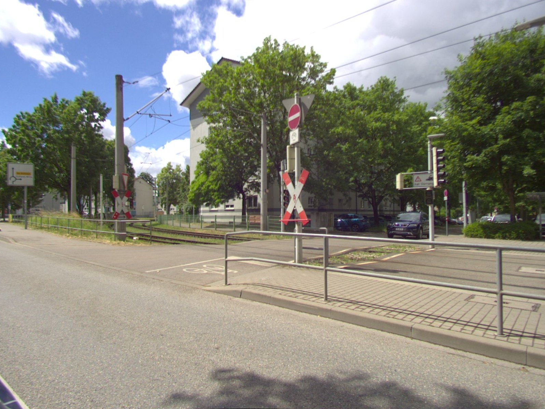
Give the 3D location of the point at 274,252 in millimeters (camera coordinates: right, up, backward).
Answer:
(45, -1524, -11151)

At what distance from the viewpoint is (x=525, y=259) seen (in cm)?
980

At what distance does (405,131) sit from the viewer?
33.1 meters

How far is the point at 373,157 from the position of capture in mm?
25323

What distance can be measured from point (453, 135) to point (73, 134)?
3734cm

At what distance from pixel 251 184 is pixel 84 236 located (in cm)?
1737

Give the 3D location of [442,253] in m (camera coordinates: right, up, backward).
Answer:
(5.41, -1.51, -11.20)

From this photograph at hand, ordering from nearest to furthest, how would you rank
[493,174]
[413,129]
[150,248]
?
[150,248] → [493,174] → [413,129]

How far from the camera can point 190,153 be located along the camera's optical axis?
4113 centimetres

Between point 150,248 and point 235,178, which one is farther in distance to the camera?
point 235,178

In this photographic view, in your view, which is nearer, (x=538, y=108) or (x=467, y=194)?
(x=538, y=108)

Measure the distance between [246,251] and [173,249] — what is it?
269cm

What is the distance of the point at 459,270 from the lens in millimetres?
7932

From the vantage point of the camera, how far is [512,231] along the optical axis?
18180 mm

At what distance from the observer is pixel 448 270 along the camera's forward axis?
26.4ft

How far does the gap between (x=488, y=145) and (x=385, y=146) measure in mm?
13651

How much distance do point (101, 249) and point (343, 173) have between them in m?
15.7

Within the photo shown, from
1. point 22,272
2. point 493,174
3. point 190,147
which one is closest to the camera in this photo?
point 22,272

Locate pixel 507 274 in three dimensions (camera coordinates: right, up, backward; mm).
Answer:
(4951, -1434, -7516)

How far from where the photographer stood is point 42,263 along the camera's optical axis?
9.05 metres

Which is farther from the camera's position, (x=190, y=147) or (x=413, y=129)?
(x=190, y=147)

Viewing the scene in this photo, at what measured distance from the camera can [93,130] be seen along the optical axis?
3937 centimetres

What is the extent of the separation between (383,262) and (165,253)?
6508mm
